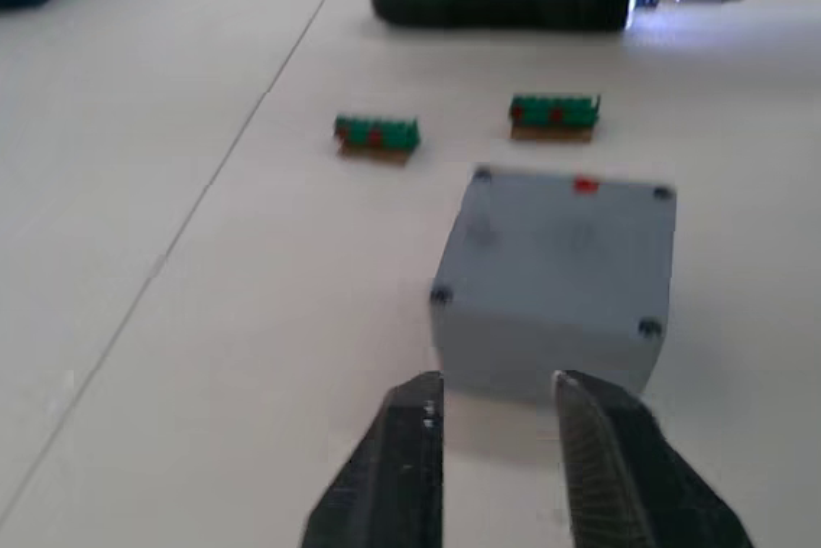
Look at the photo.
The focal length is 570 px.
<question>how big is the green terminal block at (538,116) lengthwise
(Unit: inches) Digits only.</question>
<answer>1.8</answer>
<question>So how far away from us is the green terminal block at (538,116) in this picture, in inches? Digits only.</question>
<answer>11.6</answer>
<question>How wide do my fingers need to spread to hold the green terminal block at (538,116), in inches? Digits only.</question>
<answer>0.8</answer>
